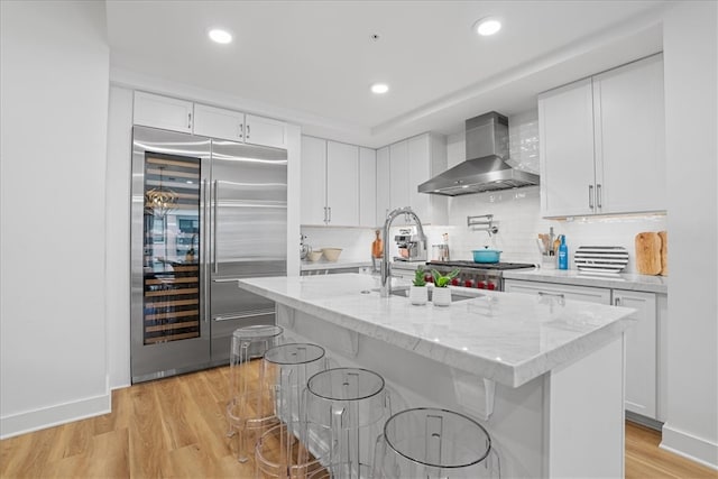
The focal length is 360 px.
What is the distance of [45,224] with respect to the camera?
240 cm

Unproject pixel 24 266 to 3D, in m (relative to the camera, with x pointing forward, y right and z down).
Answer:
(2.33, -2.19, 0.18)

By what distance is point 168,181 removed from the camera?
10.3ft

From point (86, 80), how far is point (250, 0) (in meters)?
1.40

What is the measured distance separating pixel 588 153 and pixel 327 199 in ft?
9.33

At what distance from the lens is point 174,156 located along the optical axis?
3.19 m

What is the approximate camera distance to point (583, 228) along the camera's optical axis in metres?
3.18

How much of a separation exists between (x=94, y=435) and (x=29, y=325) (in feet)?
2.77

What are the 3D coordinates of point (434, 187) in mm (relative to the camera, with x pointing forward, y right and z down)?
(3918, 831, -566)

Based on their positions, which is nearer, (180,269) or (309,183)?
(180,269)

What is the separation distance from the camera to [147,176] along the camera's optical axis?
3.05m

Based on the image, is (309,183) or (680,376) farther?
(309,183)

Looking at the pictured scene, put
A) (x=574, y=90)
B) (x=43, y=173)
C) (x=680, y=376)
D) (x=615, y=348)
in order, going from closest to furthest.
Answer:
(x=615, y=348), (x=680, y=376), (x=43, y=173), (x=574, y=90)

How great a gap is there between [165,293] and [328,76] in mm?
2363

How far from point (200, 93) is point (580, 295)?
3615mm

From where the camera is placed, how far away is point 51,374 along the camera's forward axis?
241 cm

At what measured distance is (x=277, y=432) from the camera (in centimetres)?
225

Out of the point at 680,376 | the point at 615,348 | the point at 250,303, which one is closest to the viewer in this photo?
the point at 615,348

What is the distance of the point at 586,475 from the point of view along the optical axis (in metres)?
1.18

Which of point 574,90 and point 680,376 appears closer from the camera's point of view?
point 680,376

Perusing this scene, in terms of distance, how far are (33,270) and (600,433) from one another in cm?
324

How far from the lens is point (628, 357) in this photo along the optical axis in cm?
237

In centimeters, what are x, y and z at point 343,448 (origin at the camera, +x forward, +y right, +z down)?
(166, -7, 97)
